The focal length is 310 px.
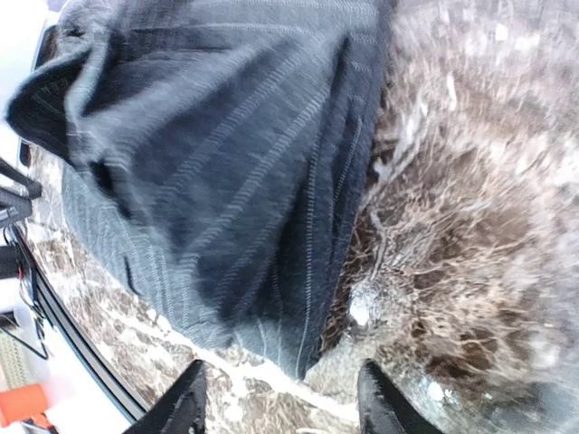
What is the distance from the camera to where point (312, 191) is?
108 millimetres

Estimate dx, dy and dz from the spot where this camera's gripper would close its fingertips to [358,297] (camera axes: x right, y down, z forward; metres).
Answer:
(0.030, -0.021, 0.023)

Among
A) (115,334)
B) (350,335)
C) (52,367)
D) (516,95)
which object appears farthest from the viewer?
(52,367)

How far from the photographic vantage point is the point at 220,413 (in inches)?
6.44

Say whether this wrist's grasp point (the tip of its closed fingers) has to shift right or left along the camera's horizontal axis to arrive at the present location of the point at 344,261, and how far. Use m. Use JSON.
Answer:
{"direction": "right", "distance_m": 0.024}

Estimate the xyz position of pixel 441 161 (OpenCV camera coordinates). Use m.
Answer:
(0.056, -0.020, 0.098)

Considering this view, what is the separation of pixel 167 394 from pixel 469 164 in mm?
118

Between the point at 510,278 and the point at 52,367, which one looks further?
the point at 52,367

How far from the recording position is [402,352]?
0.107 metres

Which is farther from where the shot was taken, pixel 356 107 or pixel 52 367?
pixel 52 367

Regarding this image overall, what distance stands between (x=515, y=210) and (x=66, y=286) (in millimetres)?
391

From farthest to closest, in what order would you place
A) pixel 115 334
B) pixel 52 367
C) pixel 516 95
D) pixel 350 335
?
pixel 52 367 → pixel 115 334 → pixel 350 335 → pixel 516 95

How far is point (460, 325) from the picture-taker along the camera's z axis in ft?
0.314

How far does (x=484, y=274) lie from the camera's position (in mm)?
91

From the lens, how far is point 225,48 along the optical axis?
13.3 cm

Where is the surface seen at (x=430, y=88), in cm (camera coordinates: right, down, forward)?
(5.4, -4.7, 9.7)

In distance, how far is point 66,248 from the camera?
0.910ft

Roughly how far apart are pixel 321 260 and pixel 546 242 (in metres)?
0.083

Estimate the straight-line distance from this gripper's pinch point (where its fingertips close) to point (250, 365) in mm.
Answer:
62

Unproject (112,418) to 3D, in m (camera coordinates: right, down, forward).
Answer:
(-0.184, 0.219, 0.255)

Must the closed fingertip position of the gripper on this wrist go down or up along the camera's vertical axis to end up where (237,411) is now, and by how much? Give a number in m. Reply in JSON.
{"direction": "down", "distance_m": 0.061}

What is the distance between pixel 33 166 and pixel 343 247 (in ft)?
1.542

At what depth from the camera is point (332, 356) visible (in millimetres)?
123

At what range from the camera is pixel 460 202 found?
9.5 cm

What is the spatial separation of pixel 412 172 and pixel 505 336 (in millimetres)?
71

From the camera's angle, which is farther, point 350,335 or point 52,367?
point 52,367
